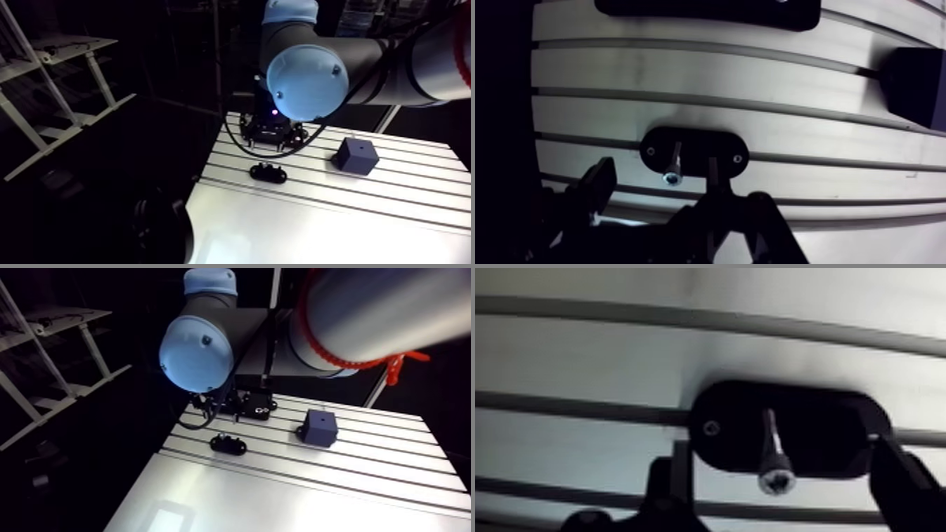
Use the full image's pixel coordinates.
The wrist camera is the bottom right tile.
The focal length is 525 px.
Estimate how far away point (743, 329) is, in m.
0.25
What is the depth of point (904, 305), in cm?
24.3
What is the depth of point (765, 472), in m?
0.21
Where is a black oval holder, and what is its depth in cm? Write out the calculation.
Location: (787, 428)
Edge pixels: (686, 423), (868, 439)
Size in pixels = sqrt((868 - 686)^2 + (439 - 423)^2) = 183 px
True size: about 9.0 cm
Depth = focal length * true size / size in pixels = 525 * 9.0 / 183 = 25.8 cm
